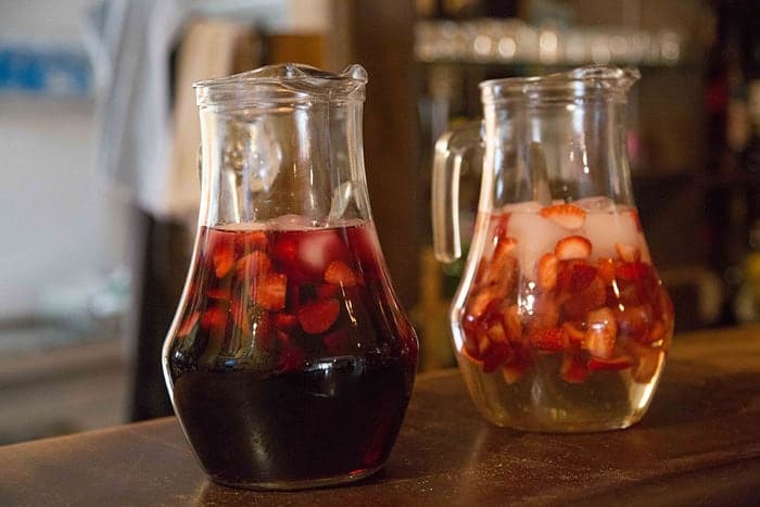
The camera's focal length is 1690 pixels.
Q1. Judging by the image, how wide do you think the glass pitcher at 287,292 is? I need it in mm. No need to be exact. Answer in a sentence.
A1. The real width of the glass pitcher at 287,292 is roughly 121 millimeters.

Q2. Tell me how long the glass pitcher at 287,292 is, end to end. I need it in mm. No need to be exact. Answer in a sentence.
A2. The overall length of the glass pitcher at 287,292 works out to 244 millimeters.

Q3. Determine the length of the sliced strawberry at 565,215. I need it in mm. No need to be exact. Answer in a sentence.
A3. At full length, the sliced strawberry at 565,215 measures close to 30 millimeters.

